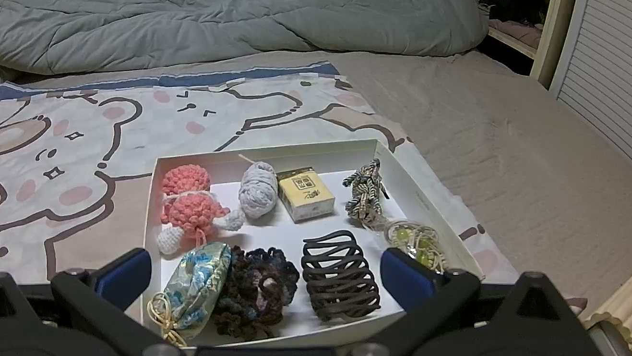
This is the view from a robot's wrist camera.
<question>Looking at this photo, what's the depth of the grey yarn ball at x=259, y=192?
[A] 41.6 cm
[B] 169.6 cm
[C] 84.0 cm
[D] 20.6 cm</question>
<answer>[A]</answer>
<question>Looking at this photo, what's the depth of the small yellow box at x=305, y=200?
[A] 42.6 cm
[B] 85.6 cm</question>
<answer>[A]</answer>
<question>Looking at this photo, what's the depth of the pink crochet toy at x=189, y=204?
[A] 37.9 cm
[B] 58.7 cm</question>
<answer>[A]</answer>
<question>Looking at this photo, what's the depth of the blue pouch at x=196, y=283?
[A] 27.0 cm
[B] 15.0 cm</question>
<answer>[A]</answer>
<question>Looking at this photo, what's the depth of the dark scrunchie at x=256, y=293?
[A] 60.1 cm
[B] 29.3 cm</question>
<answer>[B]</answer>
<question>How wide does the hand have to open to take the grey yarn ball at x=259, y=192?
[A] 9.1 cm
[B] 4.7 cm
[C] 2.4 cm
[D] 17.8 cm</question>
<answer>[B]</answer>
